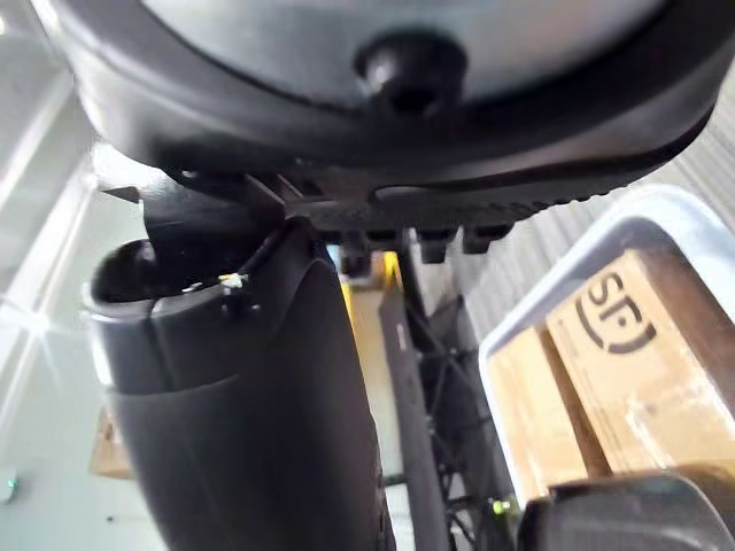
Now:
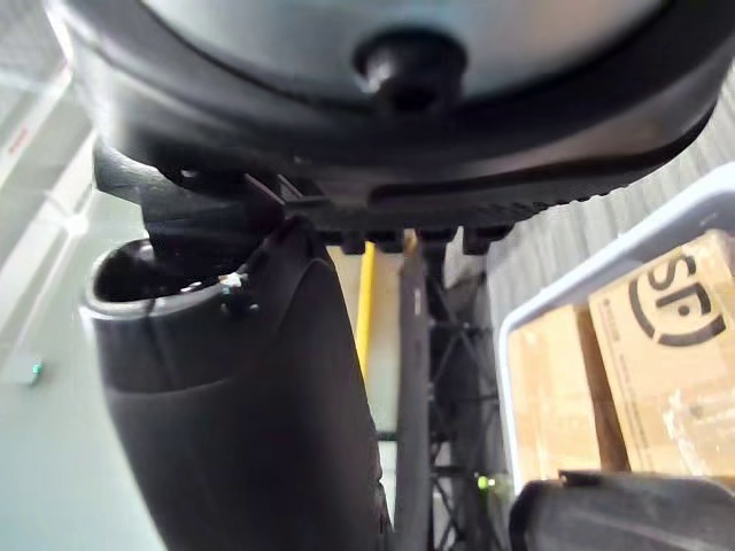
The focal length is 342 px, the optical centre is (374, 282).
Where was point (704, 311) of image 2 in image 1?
[637, 320]
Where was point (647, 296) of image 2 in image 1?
[591, 312]
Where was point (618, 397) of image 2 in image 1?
[588, 406]
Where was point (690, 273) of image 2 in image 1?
[620, 288]
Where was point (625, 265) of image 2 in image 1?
[569, 286]
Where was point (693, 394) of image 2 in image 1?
[645, 394]
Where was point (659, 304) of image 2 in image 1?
[602, 318]
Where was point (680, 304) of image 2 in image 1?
[618, 316]
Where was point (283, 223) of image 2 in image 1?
on the gripper
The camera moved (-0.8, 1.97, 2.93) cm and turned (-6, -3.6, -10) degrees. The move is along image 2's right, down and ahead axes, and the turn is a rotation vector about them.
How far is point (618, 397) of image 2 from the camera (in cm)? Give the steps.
In image 1: (588, 406)
Lens distortion: small
Corrected for the turn = (588, 406) rotated by (6, 3.6, 10) degrees = (588, 408)
Parallax in x = 588 - 618 = -30 px
Pixels from centre = 588 - 374 = 214 px
Depth = (focal length · move right - pixels from centre · move ahead) / parallax = (342 · (-0.8) - 214 · 2.93) / (-30) = (-273.6 - 627.02) / (-30) = -900.62 / (-30) = 30.0 cm
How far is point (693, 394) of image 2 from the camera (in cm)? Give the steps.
In image 1: (645, 394)
Lens distortion: small
Corrected for the turn = (645, 394) rotated by (6, 3.6, 10) degrees = (650, 408)
Parallax in x = 650 - 693 = -43 px
Pixels from centre = 650 - 374 = 276 px
Depth = (focal length · move right - pixels from centre · move ahead) / parallax = (342 · (-0.8) - 276 · 2.93) / (-43) = (-273.6 - 808.68) / (-43) = -1082.28 / (-43) = 25.2 cm
